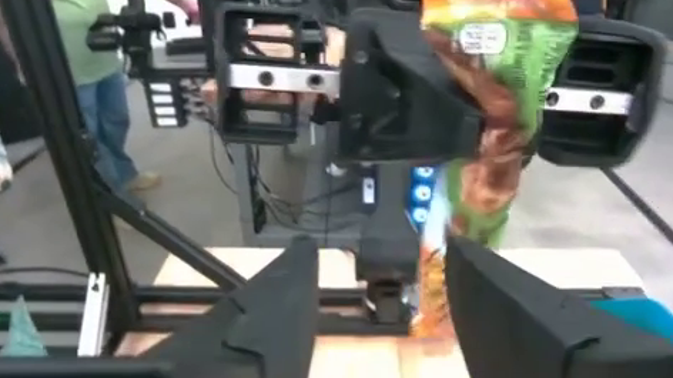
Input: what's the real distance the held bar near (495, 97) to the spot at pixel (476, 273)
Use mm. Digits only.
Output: 60
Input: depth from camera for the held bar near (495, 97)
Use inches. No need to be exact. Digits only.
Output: 5
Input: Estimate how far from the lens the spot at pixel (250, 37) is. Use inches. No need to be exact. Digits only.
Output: 8
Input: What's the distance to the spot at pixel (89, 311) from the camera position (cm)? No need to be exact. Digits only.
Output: 58
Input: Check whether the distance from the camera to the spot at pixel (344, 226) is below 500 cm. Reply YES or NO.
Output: YES.
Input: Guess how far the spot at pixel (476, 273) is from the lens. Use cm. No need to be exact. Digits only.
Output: 9
